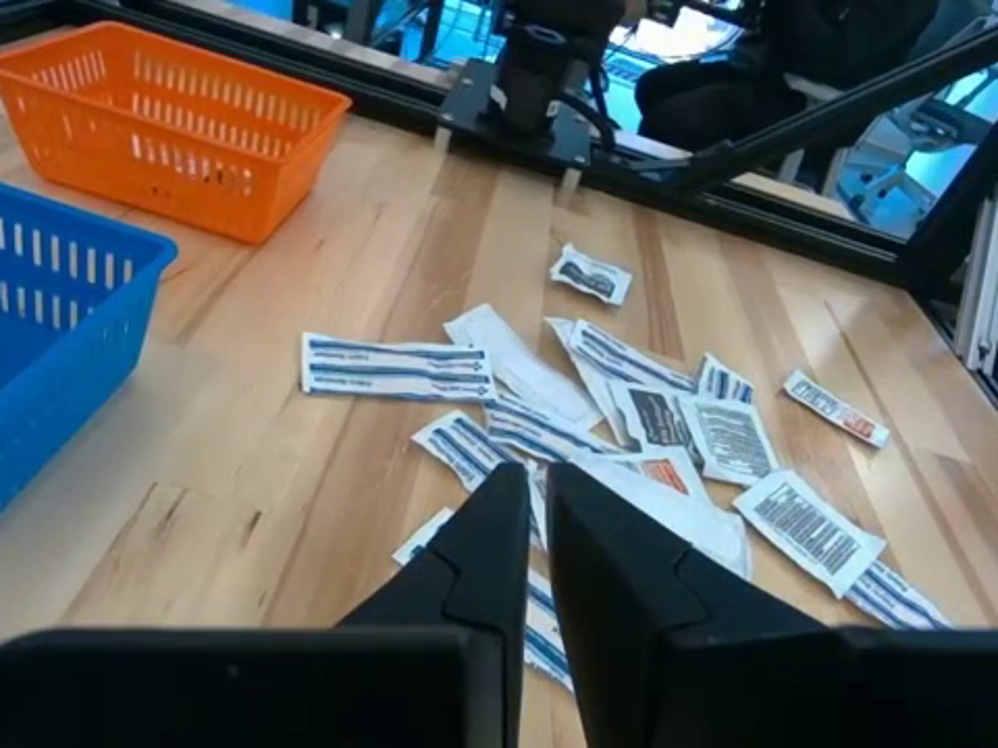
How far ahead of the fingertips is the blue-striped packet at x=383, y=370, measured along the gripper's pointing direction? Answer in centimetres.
Roughly 19.8 centimetres.

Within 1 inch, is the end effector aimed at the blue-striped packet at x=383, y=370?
no

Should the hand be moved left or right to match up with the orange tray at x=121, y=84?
Left, no doubt.

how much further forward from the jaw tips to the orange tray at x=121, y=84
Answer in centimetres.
Something like 35.7 centimetres.

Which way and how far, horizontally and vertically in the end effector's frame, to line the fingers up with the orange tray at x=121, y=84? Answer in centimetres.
To center the orange tray at x=121, y=84 on the tool axis, the gripper moves 23.4 centimetres left and 8.7 centimetres up.

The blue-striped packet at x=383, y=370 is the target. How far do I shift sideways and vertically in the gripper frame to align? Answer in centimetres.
The gripper should go 5.5 centimetres left and 4.7 centimetres down.

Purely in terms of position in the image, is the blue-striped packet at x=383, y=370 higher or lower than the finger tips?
The blue-striped packet at x=383, y=370 is higher in the image.

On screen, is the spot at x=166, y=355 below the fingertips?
No.

